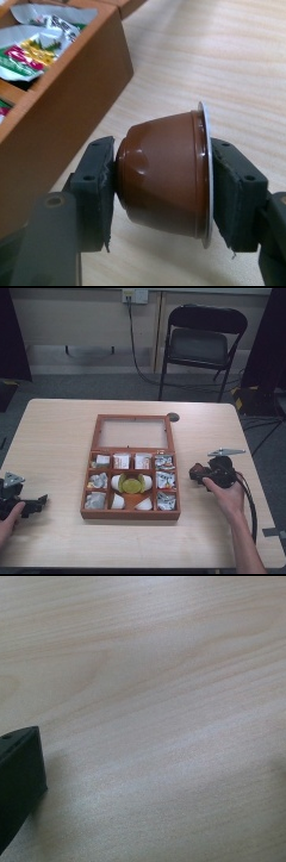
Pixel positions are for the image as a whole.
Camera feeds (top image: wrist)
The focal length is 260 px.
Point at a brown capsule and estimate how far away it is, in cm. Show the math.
Pixel: (164, 179)
Edge pixels: (117, 177), (211, 174)
Span in the image = sqrt((211 - 117)^2 + (177 - 174)^2) = 94 px
Real span: about 3.1 cm
Depth = focal length * real span / span in the image = 260 * 3.1 / 94 = 8.6 cm
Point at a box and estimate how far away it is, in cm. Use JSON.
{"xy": [63, 112], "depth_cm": 13.0}
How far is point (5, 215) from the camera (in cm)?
12.4
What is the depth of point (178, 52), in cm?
17.8
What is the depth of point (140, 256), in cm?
12.4
